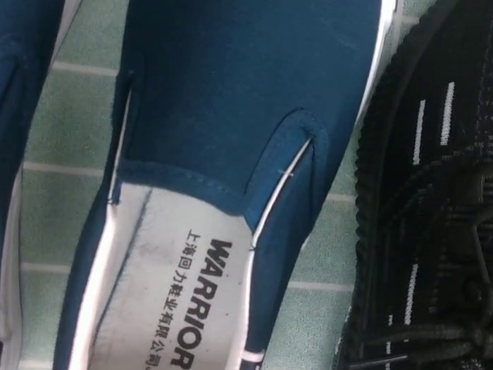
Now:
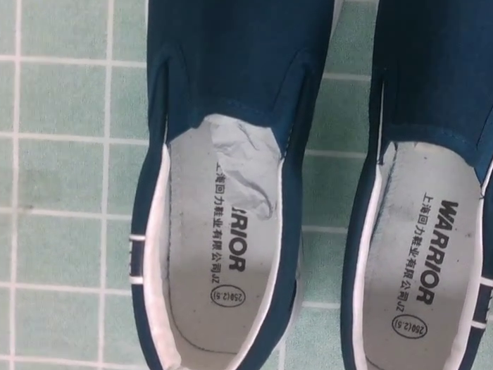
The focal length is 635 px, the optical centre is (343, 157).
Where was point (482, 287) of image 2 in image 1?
[244, 363]
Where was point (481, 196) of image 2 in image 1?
[251, 247]
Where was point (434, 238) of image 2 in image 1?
[199, 286]
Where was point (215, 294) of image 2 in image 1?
out of view
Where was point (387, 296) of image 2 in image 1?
[132, 360]
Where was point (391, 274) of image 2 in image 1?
[138, 333]
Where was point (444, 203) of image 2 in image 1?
[214, 243]
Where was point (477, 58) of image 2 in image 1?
[253, 73]
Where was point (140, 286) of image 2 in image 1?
out of view
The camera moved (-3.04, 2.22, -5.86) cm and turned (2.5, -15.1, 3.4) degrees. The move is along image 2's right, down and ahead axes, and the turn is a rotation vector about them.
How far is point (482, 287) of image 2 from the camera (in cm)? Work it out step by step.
In image 1: (244, 363)
Lens distortion: small
Without the rotation = (244, 363) rotated by (-2.5, 15.1, -3.4) degrees = (426, 394)
Disparity in y = 394 - 287 = 107 px
Pixels from centre = 394 - 157 = 237 px
Depth = (focal length * move down - pixels from centre * move ahead) / disparity = (635 * 2.22 - 237 * (-5.86)) / 107 = (1409.7 - (-1388.82)) / 107 = 2798.52 / 107 = 26.2 cm
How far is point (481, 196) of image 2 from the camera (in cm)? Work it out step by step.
In image 1: (251, 247)
Lens distortion: small
Without the rotation = (251, 247) rotated by (-2.5, 15.1, -3.4) degrees = (426, 276)
Disparity in y = 276 - 196 = 80 px
Pixels from centre = 276 - 157 = 119 px
Depth = (focal length * move down - pixels from centre * move ahead) / disparity = (635 * 2.22 - 119 * (-5.86)) / 80 = (1409.7 - (-697.34)) / 80 = 2107.04 / 80 = 26.3 cm
